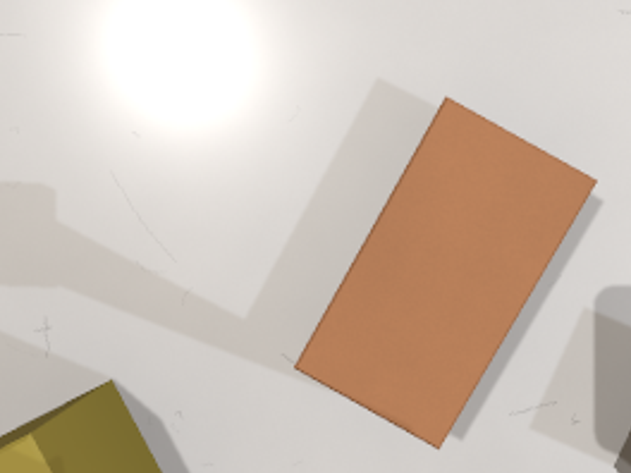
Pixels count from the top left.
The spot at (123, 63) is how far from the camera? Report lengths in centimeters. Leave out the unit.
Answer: 18.7
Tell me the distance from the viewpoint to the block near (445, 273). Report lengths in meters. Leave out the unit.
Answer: 0.159
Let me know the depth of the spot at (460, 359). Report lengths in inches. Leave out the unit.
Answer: 6.3
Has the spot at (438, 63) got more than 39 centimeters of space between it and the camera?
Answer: No.
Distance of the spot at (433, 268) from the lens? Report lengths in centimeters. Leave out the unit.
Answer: 15.9
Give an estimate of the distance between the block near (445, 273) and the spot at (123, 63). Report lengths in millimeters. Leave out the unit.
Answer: 95
